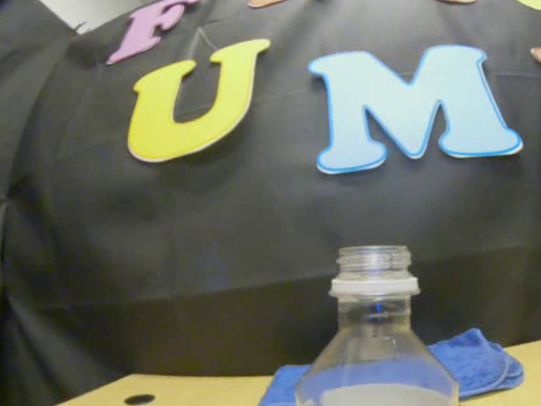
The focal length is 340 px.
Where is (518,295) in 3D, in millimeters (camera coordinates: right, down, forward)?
(417, 168, 431)

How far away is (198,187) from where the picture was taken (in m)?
0.654

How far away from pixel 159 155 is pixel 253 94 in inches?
9.55

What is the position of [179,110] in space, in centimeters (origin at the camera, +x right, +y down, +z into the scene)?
(-22.1, -24.6, 73.8)

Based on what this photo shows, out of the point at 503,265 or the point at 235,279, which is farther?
the point at 235,279

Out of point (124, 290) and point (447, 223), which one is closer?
point (447, 223)

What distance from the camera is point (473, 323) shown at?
44.5cm

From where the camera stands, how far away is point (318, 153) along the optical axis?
59.5 centimetres

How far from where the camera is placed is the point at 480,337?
40.7 centimetres

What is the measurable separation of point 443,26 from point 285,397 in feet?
2.935

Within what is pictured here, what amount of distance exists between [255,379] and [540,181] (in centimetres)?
67.9

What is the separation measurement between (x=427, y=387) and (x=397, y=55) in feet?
2.344

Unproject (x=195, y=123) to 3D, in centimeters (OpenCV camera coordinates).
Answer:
(-17.1, -19.7, 70.5)

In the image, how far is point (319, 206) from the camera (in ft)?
1.858

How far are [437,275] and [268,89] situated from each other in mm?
533

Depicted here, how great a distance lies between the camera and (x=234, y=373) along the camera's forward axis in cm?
55.9

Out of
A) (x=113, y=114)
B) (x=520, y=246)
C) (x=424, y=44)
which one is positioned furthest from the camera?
(x=113, y=114)

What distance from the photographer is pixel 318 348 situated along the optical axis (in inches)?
20.40

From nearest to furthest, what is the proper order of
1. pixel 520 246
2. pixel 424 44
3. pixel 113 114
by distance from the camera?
pixel 520 246
pixel 424 44
pixel 113 114

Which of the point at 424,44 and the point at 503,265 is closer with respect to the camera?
the point at 503,265

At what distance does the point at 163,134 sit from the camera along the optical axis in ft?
2.375

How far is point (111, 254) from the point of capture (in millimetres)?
681

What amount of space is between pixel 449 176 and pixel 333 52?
1.311 ft
